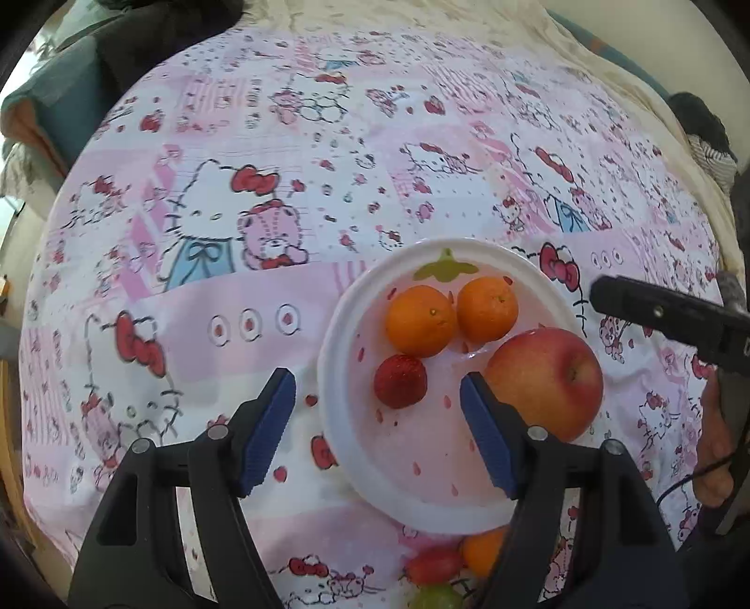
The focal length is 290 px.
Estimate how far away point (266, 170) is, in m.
0.212
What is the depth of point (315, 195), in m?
0.208
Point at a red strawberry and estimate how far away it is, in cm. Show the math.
Position in the image: (399, 383)
Opposite edges: (373, 381), (427, 381)
Apparent span = 427 - 373 = 54 px
Physical span ≈ 3.1 cm
Depth = focal length * physical span / apparent span = 290 * 3.1 / 54 = 16.6 cm
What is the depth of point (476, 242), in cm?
20.1
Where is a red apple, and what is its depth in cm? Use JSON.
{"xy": [545, 373], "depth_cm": 12.8}
